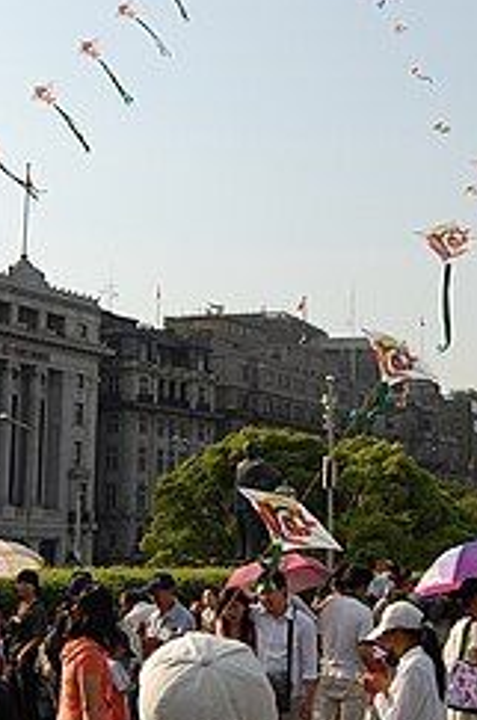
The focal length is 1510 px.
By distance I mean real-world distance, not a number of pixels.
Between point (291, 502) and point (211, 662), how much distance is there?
1329cm

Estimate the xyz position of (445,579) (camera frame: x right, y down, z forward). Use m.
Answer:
(1.75, 1.85, 12.77)

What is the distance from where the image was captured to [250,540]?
36343 mm

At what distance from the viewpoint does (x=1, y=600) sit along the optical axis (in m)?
21.0

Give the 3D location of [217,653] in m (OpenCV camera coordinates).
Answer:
(-0.04, 0.54, 2.79)

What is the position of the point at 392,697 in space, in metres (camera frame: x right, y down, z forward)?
(0.83, 1.82, 8.16)

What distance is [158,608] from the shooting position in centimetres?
1212

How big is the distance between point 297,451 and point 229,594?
182 ft

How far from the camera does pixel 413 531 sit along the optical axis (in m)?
56.3

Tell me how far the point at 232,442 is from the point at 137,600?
4862cm

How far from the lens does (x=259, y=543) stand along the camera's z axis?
39034 millimetres

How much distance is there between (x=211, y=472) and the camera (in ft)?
203

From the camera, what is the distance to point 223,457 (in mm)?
62559

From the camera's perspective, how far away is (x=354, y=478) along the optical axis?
2258 inches

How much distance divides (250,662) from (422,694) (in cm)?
553

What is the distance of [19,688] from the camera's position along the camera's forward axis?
11.3 m

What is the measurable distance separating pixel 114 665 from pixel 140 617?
374 centimetres
